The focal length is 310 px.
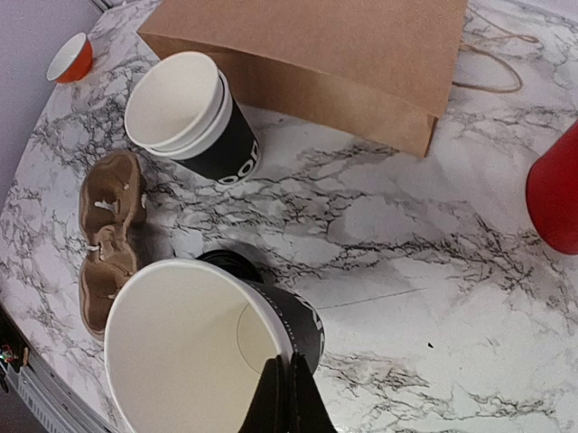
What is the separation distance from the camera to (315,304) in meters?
0.268

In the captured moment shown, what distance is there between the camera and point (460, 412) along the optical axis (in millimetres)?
202

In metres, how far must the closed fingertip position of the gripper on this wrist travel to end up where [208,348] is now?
0.072

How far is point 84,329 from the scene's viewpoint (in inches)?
13.29

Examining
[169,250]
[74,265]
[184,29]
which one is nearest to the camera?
[184,29]

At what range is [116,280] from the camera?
33.4 centimetres

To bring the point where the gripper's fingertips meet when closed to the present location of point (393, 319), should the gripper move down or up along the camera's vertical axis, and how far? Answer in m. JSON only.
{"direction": "down", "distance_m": 0.038}

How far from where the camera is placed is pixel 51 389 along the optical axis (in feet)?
1.096

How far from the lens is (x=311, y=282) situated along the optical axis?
274 mm

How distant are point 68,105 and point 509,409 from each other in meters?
0.799

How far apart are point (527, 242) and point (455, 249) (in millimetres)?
75

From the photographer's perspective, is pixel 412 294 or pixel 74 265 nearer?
pixel 412 294

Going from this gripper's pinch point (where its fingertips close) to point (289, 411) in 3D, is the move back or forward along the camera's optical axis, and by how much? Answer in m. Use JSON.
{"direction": "back", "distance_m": 0.022}

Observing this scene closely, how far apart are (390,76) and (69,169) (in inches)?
19.17

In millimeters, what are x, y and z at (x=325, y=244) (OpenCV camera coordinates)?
(40, 27, 280)

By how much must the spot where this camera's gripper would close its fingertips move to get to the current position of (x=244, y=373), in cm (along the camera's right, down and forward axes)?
(-2.2, 3.7, 6.4)

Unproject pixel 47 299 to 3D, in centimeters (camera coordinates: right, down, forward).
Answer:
(-36.1, 13.2, 37.4)

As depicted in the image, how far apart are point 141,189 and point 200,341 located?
0.259 m

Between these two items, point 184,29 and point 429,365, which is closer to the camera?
point 429,365

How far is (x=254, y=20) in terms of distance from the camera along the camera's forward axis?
0.812ft

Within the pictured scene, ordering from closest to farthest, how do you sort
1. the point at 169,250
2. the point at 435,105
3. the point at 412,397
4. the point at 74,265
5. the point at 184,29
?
the point at 435,105 < the point at 412,397 < the point at 184,29 < the point at 169,250 < the point at 74,265

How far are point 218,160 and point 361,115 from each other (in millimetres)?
131

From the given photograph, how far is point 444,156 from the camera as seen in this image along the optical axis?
267 mm

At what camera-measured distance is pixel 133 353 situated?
0.120 meters

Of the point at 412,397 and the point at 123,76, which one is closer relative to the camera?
the point at 412,397

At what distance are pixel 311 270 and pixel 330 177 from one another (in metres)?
0.090

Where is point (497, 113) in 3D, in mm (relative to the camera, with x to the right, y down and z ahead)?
(225, -105, 260)
